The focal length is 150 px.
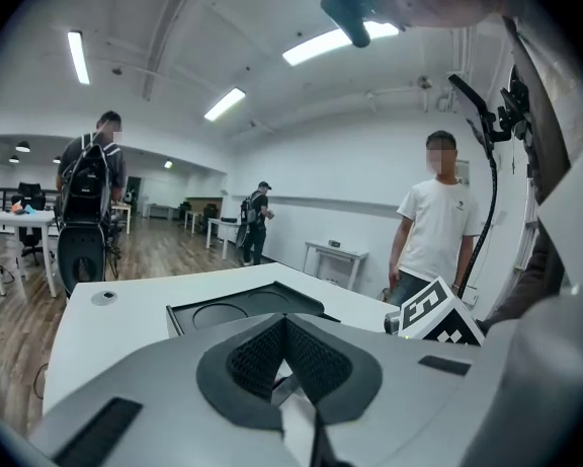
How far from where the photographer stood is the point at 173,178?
4.589m

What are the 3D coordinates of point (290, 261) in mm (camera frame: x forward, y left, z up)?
(2951, 7, -553)

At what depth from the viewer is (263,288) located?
1.068ft

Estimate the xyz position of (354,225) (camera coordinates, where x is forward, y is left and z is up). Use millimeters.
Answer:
(2253, -961, 126)

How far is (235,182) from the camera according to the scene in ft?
13.191

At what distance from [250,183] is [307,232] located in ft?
6.513

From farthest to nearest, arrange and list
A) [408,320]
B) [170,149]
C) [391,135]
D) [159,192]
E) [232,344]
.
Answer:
[159,192] > [170,149] > [391,135] > [408,320] > [232,344]

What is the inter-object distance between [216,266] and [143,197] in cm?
451.4

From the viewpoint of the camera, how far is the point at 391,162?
1.878 m

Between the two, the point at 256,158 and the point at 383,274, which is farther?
the point at 256,158

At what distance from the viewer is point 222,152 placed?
373.7cm

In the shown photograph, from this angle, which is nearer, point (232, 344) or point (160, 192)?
point (232, 344)

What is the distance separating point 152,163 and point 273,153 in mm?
4456

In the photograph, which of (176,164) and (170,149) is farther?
(176,164)

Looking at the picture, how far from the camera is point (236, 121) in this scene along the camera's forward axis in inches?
118.41

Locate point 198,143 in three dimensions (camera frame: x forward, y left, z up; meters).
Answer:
(3.200, 2.313, 2.318)

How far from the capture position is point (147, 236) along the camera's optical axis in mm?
2902

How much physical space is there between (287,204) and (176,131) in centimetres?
322.9

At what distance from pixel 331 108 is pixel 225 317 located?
319.9cm

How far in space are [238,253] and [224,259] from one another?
602 mm

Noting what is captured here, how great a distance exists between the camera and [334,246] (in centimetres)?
200.9

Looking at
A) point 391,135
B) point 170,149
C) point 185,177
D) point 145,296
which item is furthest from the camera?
point 185,177

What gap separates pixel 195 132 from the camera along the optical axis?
304.4 cm
